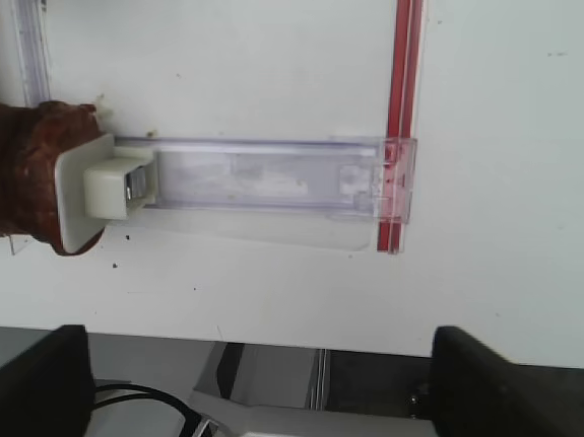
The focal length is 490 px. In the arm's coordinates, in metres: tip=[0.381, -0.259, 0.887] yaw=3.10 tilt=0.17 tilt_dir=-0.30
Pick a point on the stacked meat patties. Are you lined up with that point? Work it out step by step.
Stacked meat patties: at (5, 177)
Where the gripper would land: (301, 212)
Offset right in the image ≈ -0.106 m
Offset up in the image ≈ 0.026 m
Image right, in the arm's axes = (cos(yaw), sin(yaw)) = (cos(3.10), sin(3.10)) = (-0.999, 0.042)
Image up, in the arm's axes = (-sin(yaw), cos(yaw)) = (-0.042, -0.999)
Move = offset right * image right + offset up * image up = -0.106 * (-0.999, 0.042) + 0.026 * (-0.042, -0.999) = (0.105, -0.030) m
Target = tip + move = (0.381, -0.259) + (0.105, -0.030) = (0.486, -0.289) m
Distance to move = sqrt(0.105^2 + (-0.030)^2) = 0.109 m
Lined up (within 0.02 m)? 0.109 >= 0.02, so no
